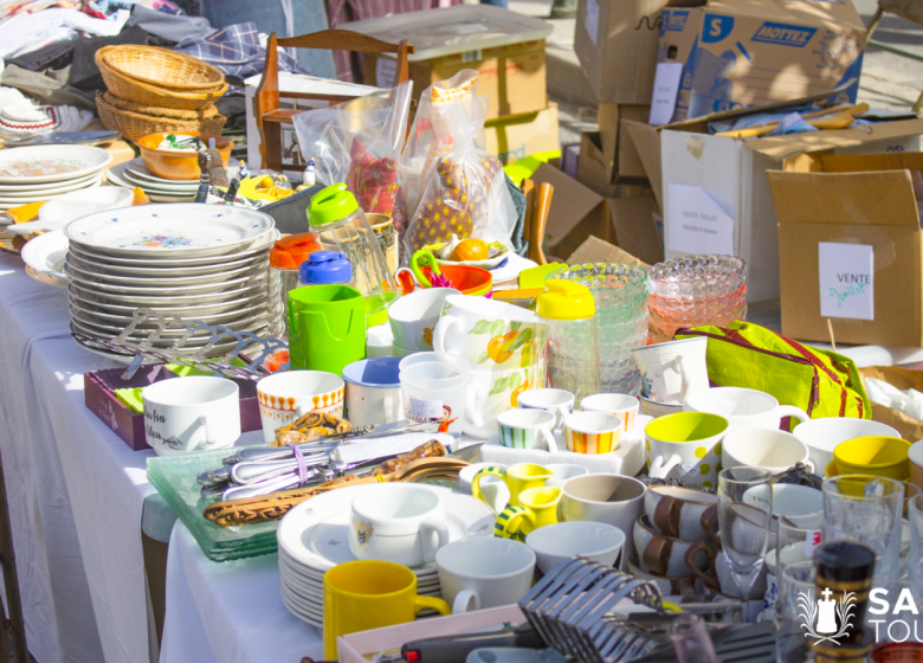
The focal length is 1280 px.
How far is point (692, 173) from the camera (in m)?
2.29
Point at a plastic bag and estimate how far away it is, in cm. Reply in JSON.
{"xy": [453, 169], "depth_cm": 183.8}
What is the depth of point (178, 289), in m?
1.57
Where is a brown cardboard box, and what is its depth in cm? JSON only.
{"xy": [494, 79], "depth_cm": 288.5}
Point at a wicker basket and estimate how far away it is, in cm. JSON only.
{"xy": [153, 91], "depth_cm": 234.1}
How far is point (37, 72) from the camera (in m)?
2.69
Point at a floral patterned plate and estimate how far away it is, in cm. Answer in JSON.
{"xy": [170, 230], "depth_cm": 169.0}
